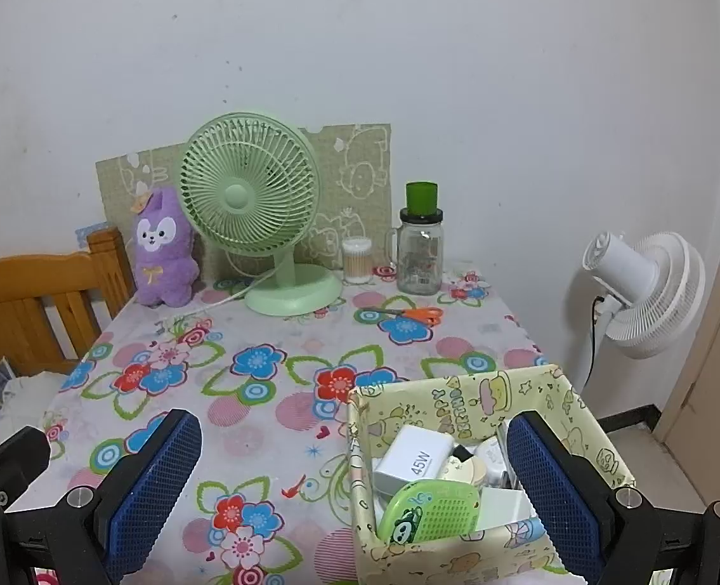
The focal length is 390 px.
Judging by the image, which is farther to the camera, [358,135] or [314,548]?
[358,135]

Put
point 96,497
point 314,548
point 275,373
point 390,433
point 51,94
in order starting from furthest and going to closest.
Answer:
1. point 51,94
2. point 275,373
3. point 390,433
4. point 314,548
5. point 96,497

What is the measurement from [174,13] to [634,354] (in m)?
1.13

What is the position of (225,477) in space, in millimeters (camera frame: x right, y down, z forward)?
(-135, 185, 345)

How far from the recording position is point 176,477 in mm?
88

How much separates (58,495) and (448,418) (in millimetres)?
430

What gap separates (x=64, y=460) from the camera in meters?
0.34

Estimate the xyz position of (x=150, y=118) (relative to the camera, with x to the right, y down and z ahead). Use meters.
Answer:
(-0.401, -0.338, 0.621)

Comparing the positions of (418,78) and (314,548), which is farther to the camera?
(418,78)

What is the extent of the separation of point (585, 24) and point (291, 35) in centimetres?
61.2

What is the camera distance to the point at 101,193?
0.67 m

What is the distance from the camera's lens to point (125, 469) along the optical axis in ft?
0.24

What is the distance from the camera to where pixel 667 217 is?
796 millimetres

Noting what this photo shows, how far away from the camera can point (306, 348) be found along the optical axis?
54.8cm

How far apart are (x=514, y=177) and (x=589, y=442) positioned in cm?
61.3

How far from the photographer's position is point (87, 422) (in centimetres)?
40.0

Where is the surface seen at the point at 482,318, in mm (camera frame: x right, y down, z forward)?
(193, 41, 595)

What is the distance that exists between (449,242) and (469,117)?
10.25 inches

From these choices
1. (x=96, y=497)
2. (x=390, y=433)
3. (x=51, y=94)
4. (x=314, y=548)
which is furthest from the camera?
(x=51, y=94)

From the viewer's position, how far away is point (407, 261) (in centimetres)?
66.0

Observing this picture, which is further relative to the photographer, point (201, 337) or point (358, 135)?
point (358, 135)

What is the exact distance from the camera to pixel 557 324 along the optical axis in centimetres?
90.9

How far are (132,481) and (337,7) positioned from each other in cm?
74.4
